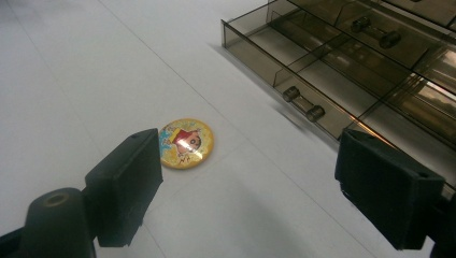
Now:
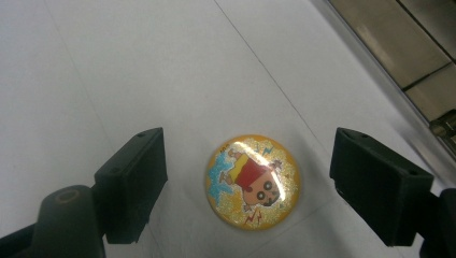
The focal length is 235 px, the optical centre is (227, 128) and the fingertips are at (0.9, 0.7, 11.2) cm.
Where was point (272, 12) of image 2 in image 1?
[194, 58]
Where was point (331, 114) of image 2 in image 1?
[232, 104]
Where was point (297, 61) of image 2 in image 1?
[210, 80]
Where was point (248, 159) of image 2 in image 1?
[180, 130]
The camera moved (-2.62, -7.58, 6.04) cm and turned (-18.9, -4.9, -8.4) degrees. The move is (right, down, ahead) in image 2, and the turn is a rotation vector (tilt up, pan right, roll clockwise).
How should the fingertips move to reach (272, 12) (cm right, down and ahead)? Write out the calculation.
Same point in image 1: (194, 58)
Lens distortion: small
Without the rotation = (194, 58) rotated by (18.9, 4.9, 8.4) degrees = (229, -42)
Parallax in y = -42 − 12 = -54 px
Pixels from centre = -42 − 128 = -170 px
Depth = (focal length × move down − pixels from centre × move ahead) ÷ parallax = (235 × (-7.58) − (-170) × 6.04) ÷ (-54) = (-1781.3 − (-1026.8)) ÷ (-54) = -754.5 ÷ (-54) = 14.0 cm
Right of the camera = (x − centre x) × depth ÷ focal length = (272 − 227) × 14.0 ÷ 235 = 2.7 cm
Down from the camera = (y − centre y) × depth ÷ focal length = (12 − 128) × 14.0 ÷ 235 = -6.9 cm
Offset = (right, down, depth) − fingertips = (2.7, -6.9, 14.0) − (0.9, 0.7, 11.2) = (1.8, -7.6, 2.8) cm
Between the fingers? no
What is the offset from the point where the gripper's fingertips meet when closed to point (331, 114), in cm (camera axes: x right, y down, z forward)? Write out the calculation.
Same point in image 1: (232, 104)
Lens distortion: small
Without the rotation = (232, 104) rotated by (18.9, 4.9, 8.4) degrees = (264, 22)
Parallax in y = 22 − 114 = -92 px
Pixels from centre = 22 − 128 = -106 px
Depth = (focal length × move down − pixels from centre × move ahead) ÷ parallax = (235 × (-7.58) − (-106) × 6.04) ÷ (-92) = (-1781.3 − (-640.24)) ÷ (-92) = -1141.06 ÷ (-92) = 12.4 cm
Right of the camera = (x − centre x) × depth ÷ focal length = (331 − 227) × 12.4 ÷ 235 = 5.5 cm
Down from the camera = (y − centre y) × depth ÷ focal length = (114 − 128) × 12.4 ÷ 235 = -0.7 cm
Offset = (right, down, depth) − fingertips = (5.5, -0.7, 12.4) − (0.9, 0.7, 11.2) = (4.6, -1.4, 1.2) cm
Between the fingers? no
